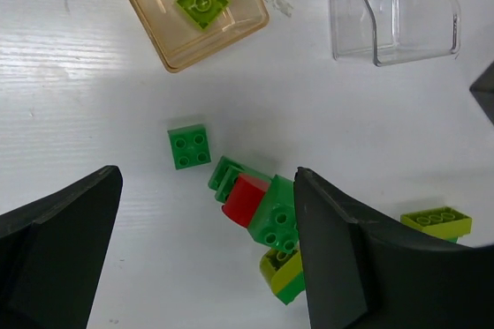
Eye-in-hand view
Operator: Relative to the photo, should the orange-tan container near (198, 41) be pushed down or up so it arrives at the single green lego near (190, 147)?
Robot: down
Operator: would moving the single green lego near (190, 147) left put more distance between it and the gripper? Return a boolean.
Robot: true
